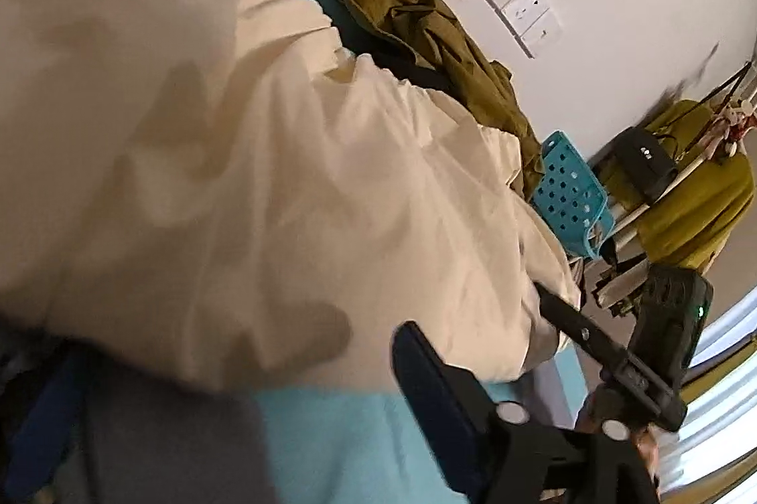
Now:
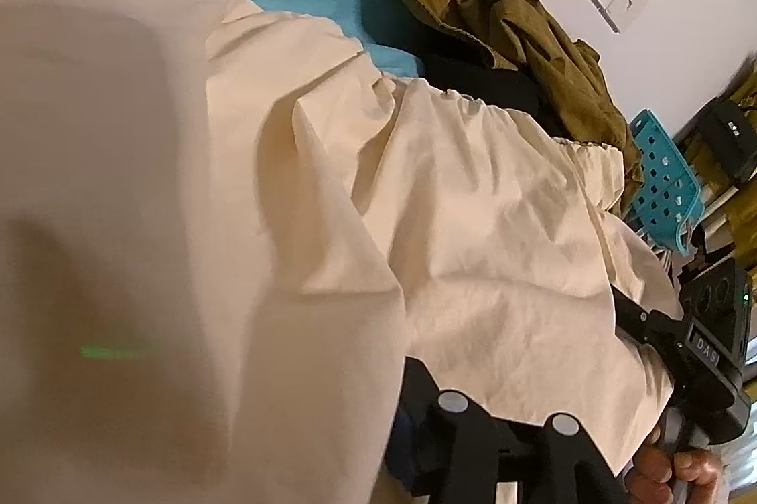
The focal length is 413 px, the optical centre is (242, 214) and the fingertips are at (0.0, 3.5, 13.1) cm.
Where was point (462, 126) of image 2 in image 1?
[396, 87]
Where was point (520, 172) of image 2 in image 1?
[433, 126]
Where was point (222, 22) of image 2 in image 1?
out of view
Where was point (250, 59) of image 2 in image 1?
[268, 16]
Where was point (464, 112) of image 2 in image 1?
[396, 81]
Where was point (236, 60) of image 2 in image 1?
[260, 15]
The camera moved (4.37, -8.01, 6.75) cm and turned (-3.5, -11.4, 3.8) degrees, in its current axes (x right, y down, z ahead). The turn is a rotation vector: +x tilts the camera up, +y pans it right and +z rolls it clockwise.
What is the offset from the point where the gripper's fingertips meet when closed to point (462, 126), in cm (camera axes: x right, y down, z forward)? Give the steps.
Same point in image 1: (396, 87)
Lens distortion: too large to triangulate
Depth by eye ≈ 18.8 cm
Right of the camera ≈ 11.4 cm
Down from the camera ≈ -4.6 cm
From the fingertips = (right, down, depth) − fingertips = (11.4, -4.6, 18.8) − (0.0, 3.5, 13.1) = (11.4, -8.1, 5.7) cm
Between the fingers? no
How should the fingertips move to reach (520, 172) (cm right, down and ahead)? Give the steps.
Same point in image 1: (433, 126)
Lens distortion: too large to triangulate
Depth by eye ≈ 18.6 cm
Right of the camera ≈ 15.1 cm
Down from the camera ≈ -2.3 cm
From the fingertips = (right, down, depth) − fingertips = (15.1, -2.3, 18.6) − (0.0, 3.5, 13.1) = (15.1, -5.8, 5.5) cm
Between the fingers? no
